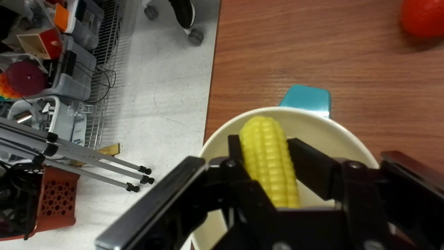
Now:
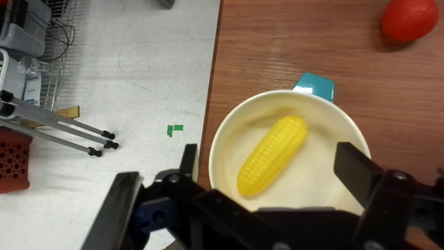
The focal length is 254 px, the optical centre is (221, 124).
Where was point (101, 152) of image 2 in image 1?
[139, 187]
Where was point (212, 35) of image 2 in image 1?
hidden
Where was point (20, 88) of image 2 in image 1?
[69, 129]
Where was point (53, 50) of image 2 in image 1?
[97, 93]
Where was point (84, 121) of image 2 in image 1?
[124, 158]
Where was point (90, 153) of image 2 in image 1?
[128, 189]
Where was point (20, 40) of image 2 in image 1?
[70, 87]
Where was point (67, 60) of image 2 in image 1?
[109, 101]
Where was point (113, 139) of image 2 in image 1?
[149, 174]
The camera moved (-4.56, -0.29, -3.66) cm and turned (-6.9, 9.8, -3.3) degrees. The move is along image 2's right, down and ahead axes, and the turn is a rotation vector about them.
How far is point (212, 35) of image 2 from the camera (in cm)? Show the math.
In image 1: hidden, so can't triangulate
Depth by eye ~ 111.6 cm
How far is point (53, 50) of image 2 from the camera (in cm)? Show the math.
In image 1: (97, 93)
Lens distortion: small
Corrected for the turn = (97, 93) rotated by (6.9, -9.8, 3.3) degrees = (37, 47)
Parallax in x = 37 - 53 = -16 px
Pixels from centre = 37 - 221 = -184 px
Depth = (focal length * move right - pixels from centre * move ahead) / parallax = (254 * (-4.56) - (-184) * (-3.66)) / (-16) = (-1158.24 - 673.44) / (-16) = -1831.68 / (-16) = 114.5 cm
